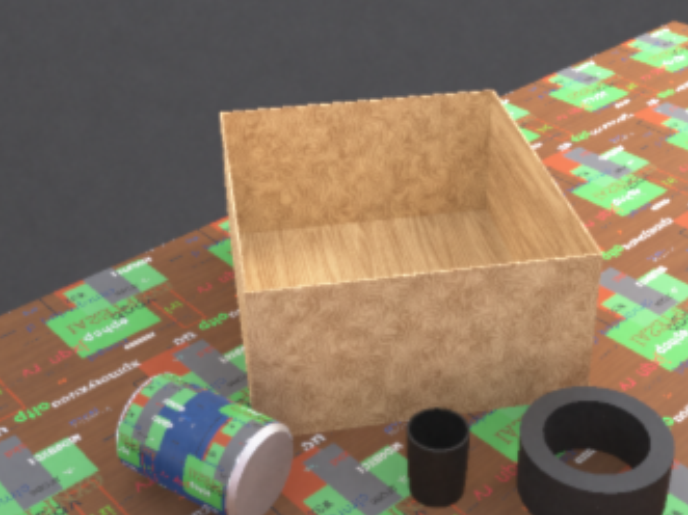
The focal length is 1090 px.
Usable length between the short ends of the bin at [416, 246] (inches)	11.7
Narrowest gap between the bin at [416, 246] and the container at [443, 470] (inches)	2.0
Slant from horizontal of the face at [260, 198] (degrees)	90
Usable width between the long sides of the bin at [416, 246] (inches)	10.5
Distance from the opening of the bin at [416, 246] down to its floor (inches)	5.4
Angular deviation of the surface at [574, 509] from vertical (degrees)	0
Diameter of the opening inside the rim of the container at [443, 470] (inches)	1.6
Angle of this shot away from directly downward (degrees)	56
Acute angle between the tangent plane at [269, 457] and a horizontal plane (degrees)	90
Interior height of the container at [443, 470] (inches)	2.0
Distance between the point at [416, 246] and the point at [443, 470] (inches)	13.6
